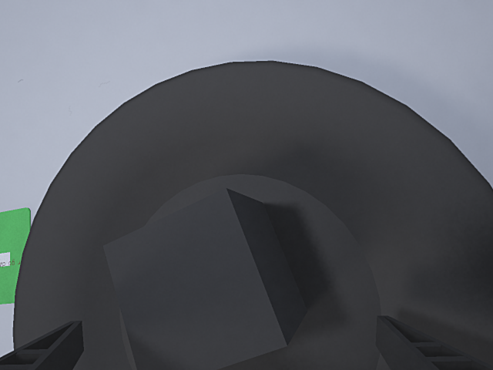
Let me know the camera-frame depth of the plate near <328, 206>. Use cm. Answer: Approximately 15.0 centimeters.
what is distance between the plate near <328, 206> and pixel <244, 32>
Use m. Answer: About 0.098 meters.
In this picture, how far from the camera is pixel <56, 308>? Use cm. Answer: Looks like 16.7 centimeters.
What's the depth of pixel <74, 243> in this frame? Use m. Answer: About 0.171 meters from the camera.
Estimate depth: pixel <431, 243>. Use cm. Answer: That's 12.8 centimeters.
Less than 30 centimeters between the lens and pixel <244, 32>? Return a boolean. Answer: true
